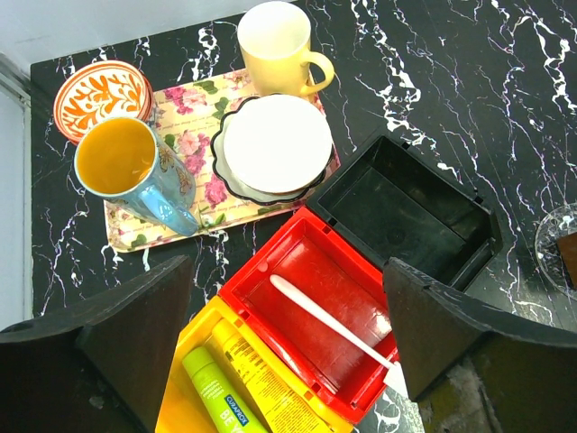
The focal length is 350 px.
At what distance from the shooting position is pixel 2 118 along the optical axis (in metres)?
0.486

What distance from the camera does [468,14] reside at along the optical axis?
1.632ft

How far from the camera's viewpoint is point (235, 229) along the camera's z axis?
432 millimetres

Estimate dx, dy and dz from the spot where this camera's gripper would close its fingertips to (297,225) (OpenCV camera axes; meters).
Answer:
(0.009, -0.014, 0.202)

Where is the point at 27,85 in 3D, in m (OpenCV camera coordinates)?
(-0.394, -0.202, 0.522)

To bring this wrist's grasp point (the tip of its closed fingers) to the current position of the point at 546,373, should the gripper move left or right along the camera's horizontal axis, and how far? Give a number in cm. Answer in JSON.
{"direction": "right", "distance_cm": 4.3}

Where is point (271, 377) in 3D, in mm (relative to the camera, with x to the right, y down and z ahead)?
(-18, 155, 343)

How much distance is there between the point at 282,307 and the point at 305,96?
10.65 inches

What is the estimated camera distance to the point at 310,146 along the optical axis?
371 mm

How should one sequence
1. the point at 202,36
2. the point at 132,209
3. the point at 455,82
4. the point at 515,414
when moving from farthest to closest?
the point at 202,36 > the point at 455,82 > the point at 132,209 > the point at 515,414

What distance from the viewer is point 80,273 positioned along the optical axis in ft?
1.411

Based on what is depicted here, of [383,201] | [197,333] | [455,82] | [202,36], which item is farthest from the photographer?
[202,36]

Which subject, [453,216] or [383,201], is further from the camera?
[383,201]

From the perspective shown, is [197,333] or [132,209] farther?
[132,209]

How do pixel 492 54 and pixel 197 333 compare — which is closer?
pixel 197 333

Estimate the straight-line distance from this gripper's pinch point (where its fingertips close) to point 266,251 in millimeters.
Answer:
194

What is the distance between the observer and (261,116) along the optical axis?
1.261 feet

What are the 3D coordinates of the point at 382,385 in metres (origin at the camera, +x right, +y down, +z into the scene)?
(0.090, 0.161, 0.340)

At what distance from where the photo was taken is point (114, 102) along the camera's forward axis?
45.8 centimetres

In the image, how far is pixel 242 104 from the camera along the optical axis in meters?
0.409

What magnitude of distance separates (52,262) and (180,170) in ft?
0.698

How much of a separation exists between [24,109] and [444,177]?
0.582 m

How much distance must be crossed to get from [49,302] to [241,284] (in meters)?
0.262

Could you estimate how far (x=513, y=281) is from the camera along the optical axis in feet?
1.284

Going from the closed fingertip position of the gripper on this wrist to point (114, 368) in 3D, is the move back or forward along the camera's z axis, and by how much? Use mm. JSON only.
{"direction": "back", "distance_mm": 65}

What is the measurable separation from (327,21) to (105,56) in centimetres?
33.7

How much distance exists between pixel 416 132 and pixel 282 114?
0.184 metres
